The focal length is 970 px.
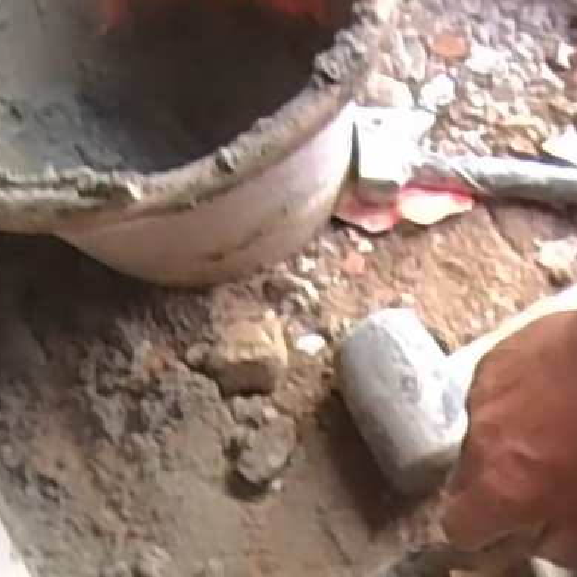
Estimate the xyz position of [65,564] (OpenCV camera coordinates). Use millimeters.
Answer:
(-115, 142, 505)

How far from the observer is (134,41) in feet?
2.16

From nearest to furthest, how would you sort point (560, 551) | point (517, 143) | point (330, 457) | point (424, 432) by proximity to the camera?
point (560, 551), point (424, 432), point (330, 457), point (517, 143)

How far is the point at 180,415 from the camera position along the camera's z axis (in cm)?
55.3

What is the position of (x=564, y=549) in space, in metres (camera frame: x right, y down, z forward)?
(0.117, 0.110, 0.414)

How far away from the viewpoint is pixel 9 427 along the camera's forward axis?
56.3 cm

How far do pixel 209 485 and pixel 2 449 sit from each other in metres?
0.12

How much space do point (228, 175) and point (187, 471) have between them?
0.19 meters

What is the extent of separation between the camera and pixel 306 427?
559mm

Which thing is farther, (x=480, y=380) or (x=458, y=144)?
(x=458, y=144)

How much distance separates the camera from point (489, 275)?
0.60 m

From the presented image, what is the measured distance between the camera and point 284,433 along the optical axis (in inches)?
21.62

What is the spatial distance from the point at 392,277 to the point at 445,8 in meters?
0.26

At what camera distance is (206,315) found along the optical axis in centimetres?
59.7

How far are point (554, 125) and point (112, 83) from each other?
0.997 ft

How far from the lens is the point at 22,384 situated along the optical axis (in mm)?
583

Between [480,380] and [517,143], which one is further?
[517,143]

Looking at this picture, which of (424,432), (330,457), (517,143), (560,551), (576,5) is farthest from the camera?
(576,5)

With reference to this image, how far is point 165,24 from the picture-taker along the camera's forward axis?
0.66 metres

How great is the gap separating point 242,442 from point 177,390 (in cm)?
4.7

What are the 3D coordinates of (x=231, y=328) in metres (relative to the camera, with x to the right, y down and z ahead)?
(-0.034, 0.024, 0.590)

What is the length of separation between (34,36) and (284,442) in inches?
12.13

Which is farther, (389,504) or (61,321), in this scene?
(61,321)
